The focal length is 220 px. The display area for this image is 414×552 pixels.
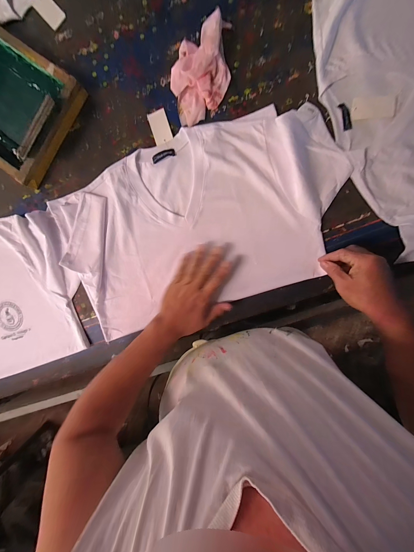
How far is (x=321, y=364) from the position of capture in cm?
29.9

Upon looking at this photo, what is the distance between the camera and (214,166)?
442 millimetres

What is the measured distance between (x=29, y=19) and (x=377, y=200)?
0.820 metres

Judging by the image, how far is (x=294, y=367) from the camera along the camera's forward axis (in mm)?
298

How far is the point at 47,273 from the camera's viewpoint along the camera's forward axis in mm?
481

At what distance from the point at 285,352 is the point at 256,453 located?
15.3 cm

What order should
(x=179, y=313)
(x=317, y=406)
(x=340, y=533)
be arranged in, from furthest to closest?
(x=179, y=313) > (x=317, y=406) > (x=340, y=533)

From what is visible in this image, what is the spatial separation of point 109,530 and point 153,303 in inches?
13.14

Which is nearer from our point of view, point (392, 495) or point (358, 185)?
point (392, 495)

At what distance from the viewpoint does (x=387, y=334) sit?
352 millimetres

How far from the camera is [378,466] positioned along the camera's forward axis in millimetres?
186

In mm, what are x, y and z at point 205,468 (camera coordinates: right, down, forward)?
(-2, 191, 210)

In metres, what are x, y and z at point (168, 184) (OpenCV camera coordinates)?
(-0.083, -0.193, 0.457)

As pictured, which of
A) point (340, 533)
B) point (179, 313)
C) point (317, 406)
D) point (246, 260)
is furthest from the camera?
point (246, 260)

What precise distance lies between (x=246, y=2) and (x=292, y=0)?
0.290 ft

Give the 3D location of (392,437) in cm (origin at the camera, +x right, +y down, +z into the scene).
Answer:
(17.2, 15.1, 20.6)

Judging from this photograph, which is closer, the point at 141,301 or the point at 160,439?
the point at 160,439

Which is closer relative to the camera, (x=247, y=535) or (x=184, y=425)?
(x=247, y=535)

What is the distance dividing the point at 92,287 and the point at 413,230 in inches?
25.51

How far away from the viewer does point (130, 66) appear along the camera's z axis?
454mm

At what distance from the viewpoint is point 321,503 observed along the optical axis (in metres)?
0.167

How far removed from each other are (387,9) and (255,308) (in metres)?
0.603

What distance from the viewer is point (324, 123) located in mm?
434
